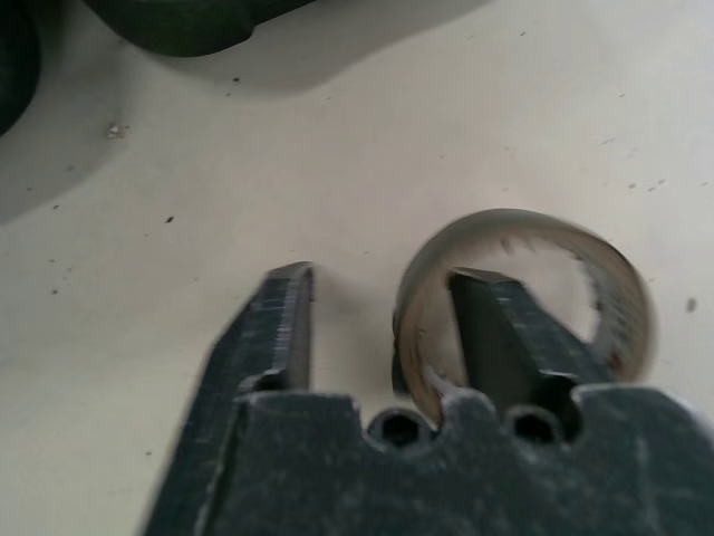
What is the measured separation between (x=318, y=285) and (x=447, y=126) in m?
0.054

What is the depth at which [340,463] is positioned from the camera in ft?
0.165

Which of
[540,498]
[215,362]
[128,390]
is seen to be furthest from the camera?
[128,390]

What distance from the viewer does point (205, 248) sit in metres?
0.110

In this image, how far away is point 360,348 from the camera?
0.107m

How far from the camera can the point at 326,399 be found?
5.9cm

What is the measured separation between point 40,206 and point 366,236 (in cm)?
8.1

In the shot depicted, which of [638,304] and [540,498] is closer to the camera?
[540,498]

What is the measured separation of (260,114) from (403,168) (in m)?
0.039

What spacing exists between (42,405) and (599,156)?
0.158 m

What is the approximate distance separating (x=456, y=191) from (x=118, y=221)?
8.6 cm

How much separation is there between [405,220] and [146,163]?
67 millimetres

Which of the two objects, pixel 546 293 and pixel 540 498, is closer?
pixel 540 498

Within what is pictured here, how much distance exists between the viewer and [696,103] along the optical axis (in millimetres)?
124

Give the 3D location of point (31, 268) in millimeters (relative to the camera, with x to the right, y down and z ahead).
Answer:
(-80, 1, 107)

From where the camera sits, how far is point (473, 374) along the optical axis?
0.328ft

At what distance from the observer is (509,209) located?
11.4 centimetres

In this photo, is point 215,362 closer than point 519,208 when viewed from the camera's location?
Yes

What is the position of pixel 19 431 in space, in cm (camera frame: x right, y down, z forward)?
(-8.2, 4.1, 10.6)

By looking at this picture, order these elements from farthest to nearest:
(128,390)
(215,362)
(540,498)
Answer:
(128,390) > (215,362) > (540,498)

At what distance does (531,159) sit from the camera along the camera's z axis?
117mm

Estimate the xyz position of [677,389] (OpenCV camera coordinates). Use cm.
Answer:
(8.1, 3.2, 11.0)

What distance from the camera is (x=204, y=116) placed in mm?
112
